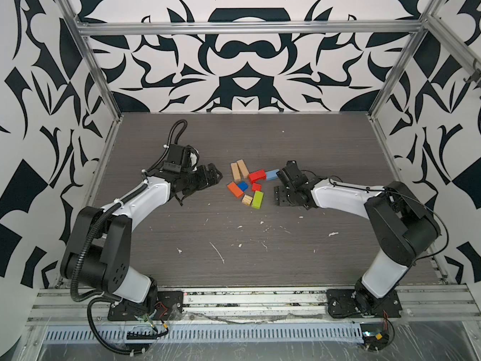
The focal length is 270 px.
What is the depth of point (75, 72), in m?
0.98
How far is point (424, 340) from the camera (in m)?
0.70
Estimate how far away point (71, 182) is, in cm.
95.7
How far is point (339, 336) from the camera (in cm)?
71.0
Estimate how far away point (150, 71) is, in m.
1.12
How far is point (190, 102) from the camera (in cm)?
124.4
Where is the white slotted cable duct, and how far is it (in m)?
(282, 332), 0.719 m
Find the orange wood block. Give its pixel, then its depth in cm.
(232, 186), 99.5 cm
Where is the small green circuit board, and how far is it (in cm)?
(375, 337), 71.2 cm
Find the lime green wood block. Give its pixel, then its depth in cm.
(258, 197), 95.6 cm
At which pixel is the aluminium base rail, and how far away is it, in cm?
(204, 304), 76.3 cm
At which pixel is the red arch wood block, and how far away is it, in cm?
(258, 175), 99.9 cm
